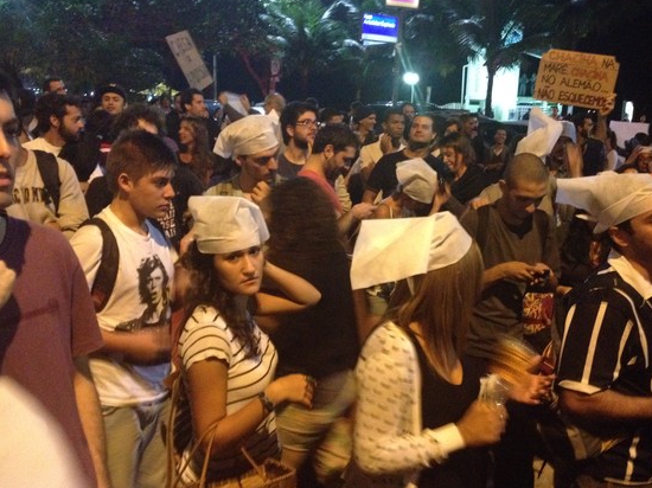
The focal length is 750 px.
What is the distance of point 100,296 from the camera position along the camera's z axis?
11.0 ft

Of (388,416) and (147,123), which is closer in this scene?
(388,416)

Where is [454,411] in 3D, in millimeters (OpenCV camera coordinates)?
(460, 600, 2678)

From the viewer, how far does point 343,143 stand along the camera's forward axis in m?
6.22

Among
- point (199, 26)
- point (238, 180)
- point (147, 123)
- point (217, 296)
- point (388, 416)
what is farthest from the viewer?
point (199, 26)

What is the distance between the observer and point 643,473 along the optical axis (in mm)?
2946

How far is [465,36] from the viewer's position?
35.2m

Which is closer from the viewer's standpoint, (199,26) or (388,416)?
(388,416)

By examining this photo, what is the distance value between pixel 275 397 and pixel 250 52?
3477 centimetres

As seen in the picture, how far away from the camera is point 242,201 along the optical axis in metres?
3.30

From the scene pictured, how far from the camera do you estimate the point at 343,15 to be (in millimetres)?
43270

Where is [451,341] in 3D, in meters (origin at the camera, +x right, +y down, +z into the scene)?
(0.46, 0.36, 2.72)

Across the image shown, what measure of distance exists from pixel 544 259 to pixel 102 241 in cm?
280

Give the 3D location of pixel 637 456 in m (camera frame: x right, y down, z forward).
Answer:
(1.23, 0.84, 2.94)

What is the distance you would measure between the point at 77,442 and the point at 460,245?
1.42m

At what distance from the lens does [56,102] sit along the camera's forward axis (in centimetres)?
633

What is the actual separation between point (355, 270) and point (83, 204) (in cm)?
296

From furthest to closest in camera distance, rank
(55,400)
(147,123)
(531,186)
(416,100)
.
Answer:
(416,100) > (147,123) > (531,186) > (55,400)

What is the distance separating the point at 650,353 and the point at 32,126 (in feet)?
25.5

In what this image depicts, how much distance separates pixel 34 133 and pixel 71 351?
225 inches

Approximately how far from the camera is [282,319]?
12.2 feet

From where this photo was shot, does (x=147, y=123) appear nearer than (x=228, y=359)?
No

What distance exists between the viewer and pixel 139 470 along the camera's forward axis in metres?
3.64
